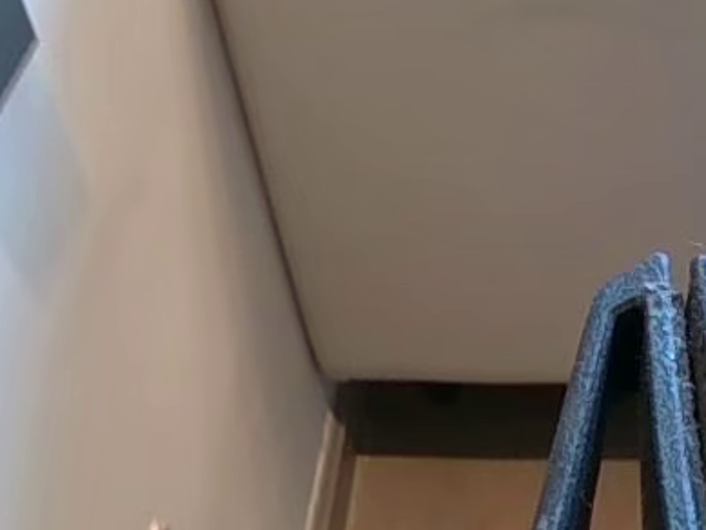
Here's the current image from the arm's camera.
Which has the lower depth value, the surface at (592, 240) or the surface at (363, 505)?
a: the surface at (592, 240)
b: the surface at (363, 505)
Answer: a
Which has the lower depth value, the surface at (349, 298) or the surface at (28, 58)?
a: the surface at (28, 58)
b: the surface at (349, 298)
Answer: a
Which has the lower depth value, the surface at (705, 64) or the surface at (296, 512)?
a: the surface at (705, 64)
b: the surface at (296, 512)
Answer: a
